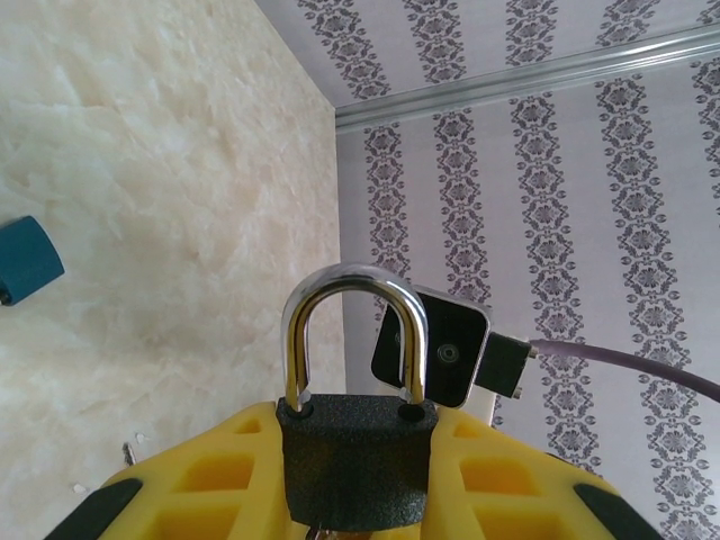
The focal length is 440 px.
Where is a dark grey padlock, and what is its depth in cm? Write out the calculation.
Pixel: (356, 450)
Edge pixels: (281, 398), (423, 398)
Apparent size = 423 - 281 = 142 px
Actual size: about 2.8 cm
Distance from the camera = focal length * actual size / apparent size = 440 * 2.8 / 142 = 8.7 cm
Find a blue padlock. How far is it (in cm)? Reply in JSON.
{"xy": [30, 263], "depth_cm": 23.4}
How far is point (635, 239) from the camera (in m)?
0.68
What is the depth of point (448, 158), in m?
0.80
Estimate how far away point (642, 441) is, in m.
0.64
